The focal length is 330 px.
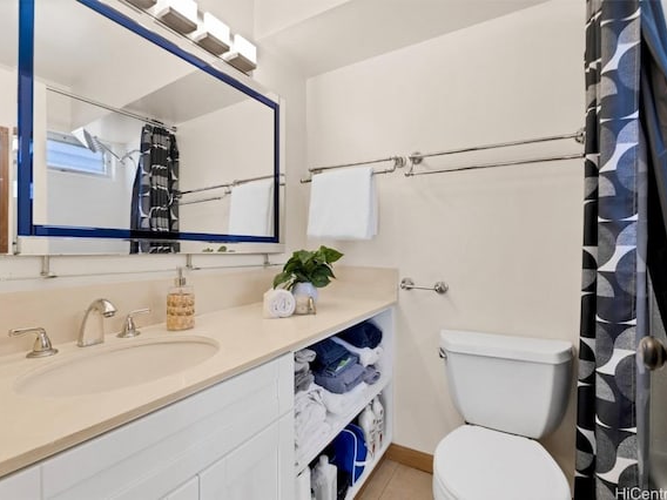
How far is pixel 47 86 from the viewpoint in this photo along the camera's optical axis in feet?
3.05

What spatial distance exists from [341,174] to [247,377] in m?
1.14

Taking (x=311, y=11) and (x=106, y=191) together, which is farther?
(x=311, y=11)

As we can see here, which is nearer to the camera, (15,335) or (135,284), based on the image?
(15,335)

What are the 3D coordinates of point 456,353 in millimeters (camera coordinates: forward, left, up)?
(1346, -508, -429)

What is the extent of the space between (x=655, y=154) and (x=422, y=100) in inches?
41.3

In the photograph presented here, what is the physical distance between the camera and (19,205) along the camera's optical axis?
871 millimetres

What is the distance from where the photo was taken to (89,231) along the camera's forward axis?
3.33 ft

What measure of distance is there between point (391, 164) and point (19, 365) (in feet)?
5.15

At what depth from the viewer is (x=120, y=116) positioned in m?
1.10

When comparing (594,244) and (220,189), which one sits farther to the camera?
(220,189)

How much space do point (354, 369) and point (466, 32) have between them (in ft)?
5.31

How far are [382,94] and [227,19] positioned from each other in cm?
82

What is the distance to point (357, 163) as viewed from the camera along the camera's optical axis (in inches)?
70.7

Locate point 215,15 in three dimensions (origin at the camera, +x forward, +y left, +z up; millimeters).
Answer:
(1473, 528, 1052)

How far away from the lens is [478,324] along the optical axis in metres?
1.48

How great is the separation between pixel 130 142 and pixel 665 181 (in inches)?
60.0

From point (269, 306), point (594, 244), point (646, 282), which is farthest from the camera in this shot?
point (269, 306)

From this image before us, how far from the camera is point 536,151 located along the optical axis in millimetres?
1374

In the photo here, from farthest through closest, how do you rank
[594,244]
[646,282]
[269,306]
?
[269,306] → [594,244] → [646,282]

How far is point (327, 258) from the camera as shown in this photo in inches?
58.8

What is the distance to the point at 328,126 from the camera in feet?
6.26

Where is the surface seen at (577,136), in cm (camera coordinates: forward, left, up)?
(127, -95, 44)
